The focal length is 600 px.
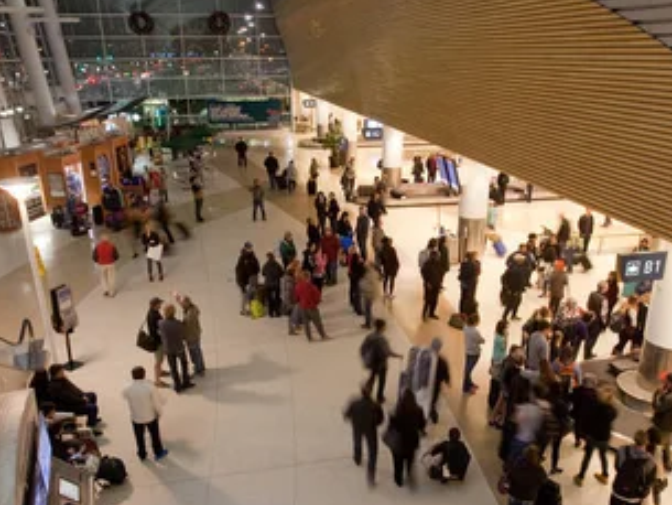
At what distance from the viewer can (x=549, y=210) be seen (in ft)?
59.9

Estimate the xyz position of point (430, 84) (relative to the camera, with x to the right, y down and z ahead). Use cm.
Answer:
(178, -305, 1139)

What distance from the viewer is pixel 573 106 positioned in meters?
6.99

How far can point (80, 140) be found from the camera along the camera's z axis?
18.6m

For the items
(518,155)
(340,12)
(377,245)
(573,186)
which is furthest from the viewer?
(340,12)

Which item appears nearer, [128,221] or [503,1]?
[503,1]

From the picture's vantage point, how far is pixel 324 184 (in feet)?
76.0

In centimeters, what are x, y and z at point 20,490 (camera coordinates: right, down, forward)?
(-234, 179, 450)

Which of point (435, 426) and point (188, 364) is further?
point (188, 364)

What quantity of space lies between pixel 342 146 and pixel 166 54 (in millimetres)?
14670

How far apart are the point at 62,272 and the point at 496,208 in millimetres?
11251

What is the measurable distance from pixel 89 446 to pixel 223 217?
39.2 feet

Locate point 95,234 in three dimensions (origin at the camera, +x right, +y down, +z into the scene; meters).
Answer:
(-6.34, -0.40, 16.56)

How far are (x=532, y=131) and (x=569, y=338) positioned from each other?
9.71 feet

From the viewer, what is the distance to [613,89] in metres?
6.10

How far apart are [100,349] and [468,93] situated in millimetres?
7192

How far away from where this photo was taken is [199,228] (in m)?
17.0

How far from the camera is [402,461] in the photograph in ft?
20.6

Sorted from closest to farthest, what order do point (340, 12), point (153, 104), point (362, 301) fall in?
point (362, 301)
point (340, 12)
point (153, 104)

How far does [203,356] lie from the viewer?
31.3 feet

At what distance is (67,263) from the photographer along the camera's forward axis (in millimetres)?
14238

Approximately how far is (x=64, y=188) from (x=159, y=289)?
6.55m

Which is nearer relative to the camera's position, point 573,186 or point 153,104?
point 573,186
